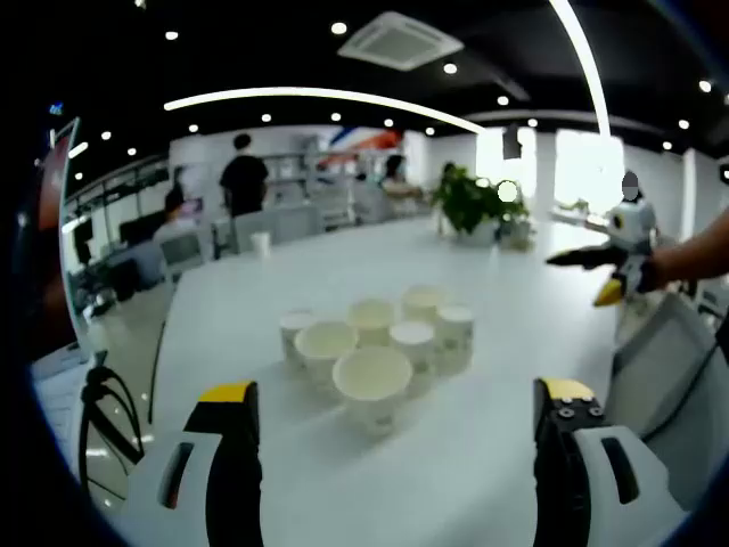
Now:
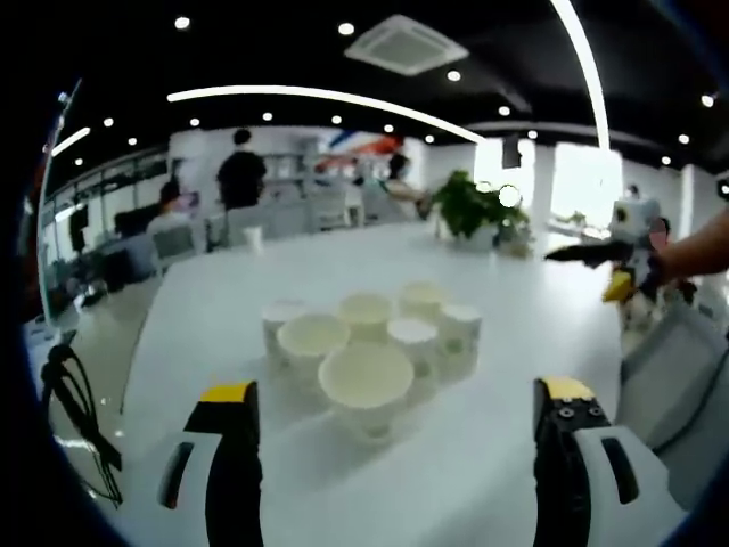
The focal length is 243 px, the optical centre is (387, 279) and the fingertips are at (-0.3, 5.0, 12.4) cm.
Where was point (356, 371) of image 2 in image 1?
[363, 371]
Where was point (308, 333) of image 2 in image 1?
[321, 339]
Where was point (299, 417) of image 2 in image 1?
[318, 411]
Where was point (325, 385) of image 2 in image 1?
[338, 384]
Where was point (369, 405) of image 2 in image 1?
[374, 399]
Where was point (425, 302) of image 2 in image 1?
[423, 306]
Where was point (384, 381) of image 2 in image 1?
[386, 379]
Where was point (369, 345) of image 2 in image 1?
[375, 348]
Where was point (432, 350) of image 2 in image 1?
[430, 350]
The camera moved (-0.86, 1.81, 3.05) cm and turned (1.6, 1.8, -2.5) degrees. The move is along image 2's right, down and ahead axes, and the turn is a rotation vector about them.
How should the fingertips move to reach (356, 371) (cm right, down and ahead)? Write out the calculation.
In image 1: (363, 371)
Lens distortion: small
Corrected for the turn = (363, 371) rotated by (-1.6, -1.8, 2.5) degrees = (351, 378)
Disparity in y = 378 − 371 = 7 px, too small to triangulate
Depth ≈ 18.2 cm
Right of the camera ≈ -2.5 cm
Down from the camera ≈ 7.3 cm
Offset = (right, down, depth) − fingertips = (-2.5, 7.3, 18.2) − (-0.3, 5.0, 12.4) = (-2.2, 2.3, 5.8) cm
Between the fingers? no
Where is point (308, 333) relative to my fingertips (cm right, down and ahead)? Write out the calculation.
In image 1: (321, 339)
Lens distortion: small
Corrected for the turn = (321, 339) rotated by (-1.6, -1.8, 2.5) degrees = (309, 344)
Disparity in y = 344 − 333 = 11 px
Pixels from centre = 344 − 279 = 65 px
Depth = (focal length × move down − pixels from centre × move ahead) ÷ disparity = (243 × 1.81 − 65 × 3.05) ÷ 11 = (439.83 − 198.25) ÷ 11 = 241.58 ÷ 11 = 22.0 cm
Right of the camera ≈ -7.6 cm
Down from the camera ≈ 5.1 cm
Offset = (right, down, depth) − fingertips = (-7.6, 5.1, 22.0) − (-0.3, 5.0, 12.4) = (-7.3, 0.1, 9.6) cm
Between the fingers? no
